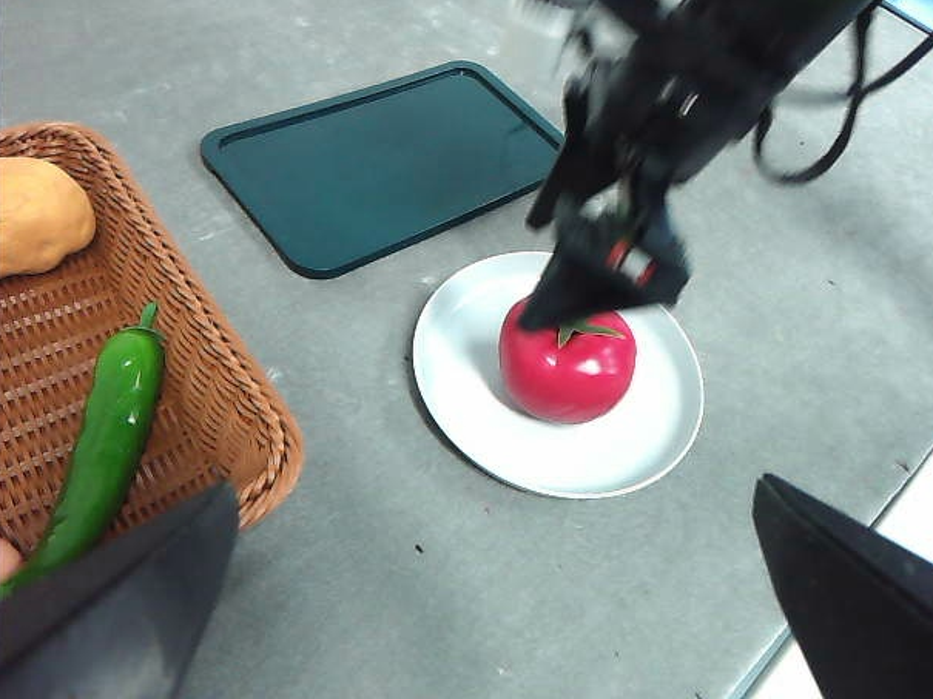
If I want to set a napkin beside the tomato located at x=568, y=366 on the side facing the green pepper located at x=101, y=437, which side of the tomato located at x=568, y=366 is that in the image, left or right? -> Left.
In standard image pixel coordinates, would the check x(the tomato located at x=568, y=366) < x(the green pepper located at x=101, y=437) pass? -> No.
